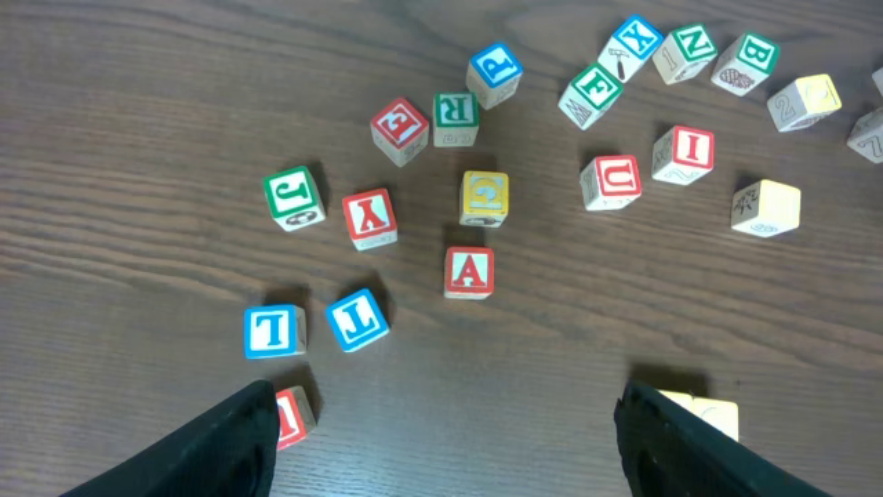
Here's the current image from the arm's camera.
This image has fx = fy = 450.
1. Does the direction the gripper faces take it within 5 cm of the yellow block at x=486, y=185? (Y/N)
Y.
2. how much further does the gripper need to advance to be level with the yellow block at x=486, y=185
About 0.219 m along the axis.
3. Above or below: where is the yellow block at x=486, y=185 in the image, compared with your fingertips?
In the image, the yellow block at x=486, y=185 is above the fingertips.
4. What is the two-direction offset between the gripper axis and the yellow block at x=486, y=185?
The gripper should go 0.028 m to the right and 0.023 m down.
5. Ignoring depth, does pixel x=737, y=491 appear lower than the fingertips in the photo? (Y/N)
Y.
